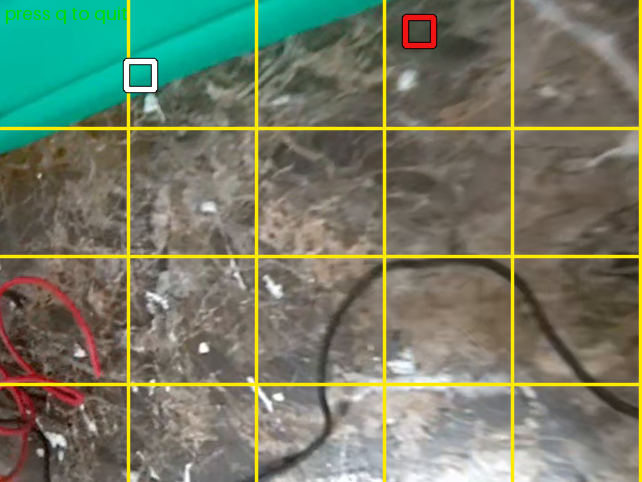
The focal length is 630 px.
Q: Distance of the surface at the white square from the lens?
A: 0.130 metres
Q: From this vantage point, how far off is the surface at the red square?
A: 0.134 metres
